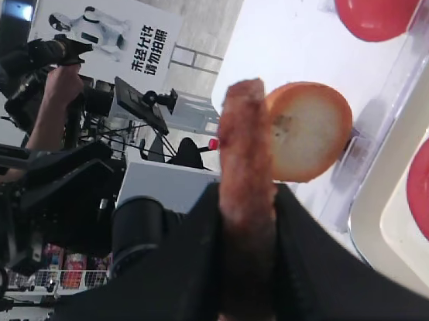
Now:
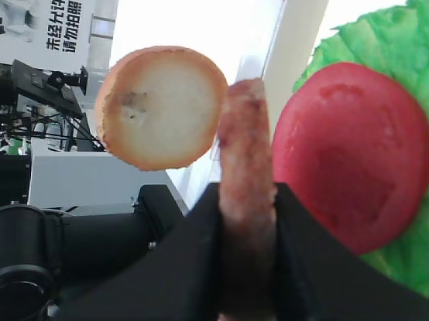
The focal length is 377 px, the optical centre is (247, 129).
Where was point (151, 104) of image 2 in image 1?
[292, 126]
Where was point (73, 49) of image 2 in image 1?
[154, 72]
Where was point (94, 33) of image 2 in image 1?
[173, 60]
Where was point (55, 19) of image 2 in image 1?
[142, 44]
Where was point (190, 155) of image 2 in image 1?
[312, 172]
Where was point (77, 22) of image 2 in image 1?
[160, 48]
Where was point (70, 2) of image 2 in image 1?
[157, 31]
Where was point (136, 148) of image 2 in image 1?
[275, 160]
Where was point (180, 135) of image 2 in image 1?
[308, 155]
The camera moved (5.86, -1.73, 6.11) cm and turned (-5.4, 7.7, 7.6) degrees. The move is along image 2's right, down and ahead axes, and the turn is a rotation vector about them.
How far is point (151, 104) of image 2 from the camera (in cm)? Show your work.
Same point in image 1: (292, 126)
Lens distortion: small
Corrected for the turn = (292, 126) rotated by (5.4, -7.7, -7.6) degrees = (238, 88)
Parallax in x = 238 − 151 = 87 px
Pixels from centre = 238 − 247 = -9 px
Depth = (focal length × move right − pixels from centre × move ahead) / parallax = (377 × 5.86 − (-9) × 6.11) / 87 = (2209.22 − (-54.99)) / 87 = 2264.21 / 87 = 26.0 cm
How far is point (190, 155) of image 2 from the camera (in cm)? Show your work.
Same point in image 1: (312, 172)
Lens distortion: small
Corrected for the turn = (312, 172) rotated by (5.4, -7.7, -7.6) degrees = (263, 131)
Parallax in x = 263 − 190 = 73 px
Pixels from centre = 263 − 247 = 16 px
Depth = (focal length × move right − pixels from centre × move ahead) / parallax = (377 × 5.86 − 16 × 6.11) / 73 = (2209.22 − 97.76) / 73 = 2111.46 / 73 = 28.9 cm
